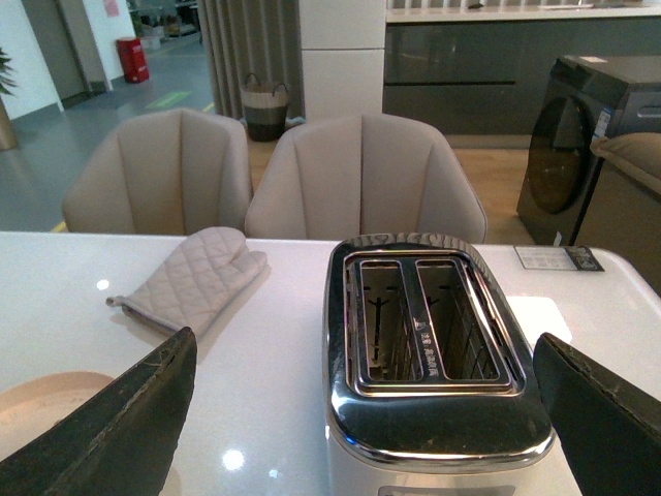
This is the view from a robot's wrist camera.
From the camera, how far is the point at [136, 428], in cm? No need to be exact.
7 cm
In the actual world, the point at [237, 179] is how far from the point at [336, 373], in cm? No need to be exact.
70 cm
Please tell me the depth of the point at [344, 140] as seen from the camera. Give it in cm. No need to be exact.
88 cm
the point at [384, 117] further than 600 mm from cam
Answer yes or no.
yes
